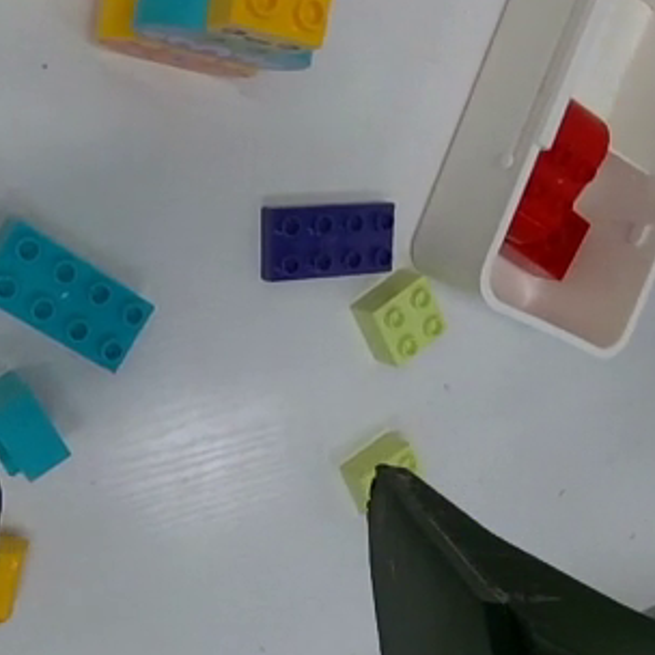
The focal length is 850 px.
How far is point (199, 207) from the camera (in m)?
0.351
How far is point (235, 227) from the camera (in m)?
0.360
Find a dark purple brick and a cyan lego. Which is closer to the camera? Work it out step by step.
Dark purple brick: at (304, 240), depth ≈ 36.5 cm
Cyan lego: at (33, 279), depth ≈ 31.0 cm
Comparison: 31.0 < 36.5
Answer: cyan lego
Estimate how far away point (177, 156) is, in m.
0.341
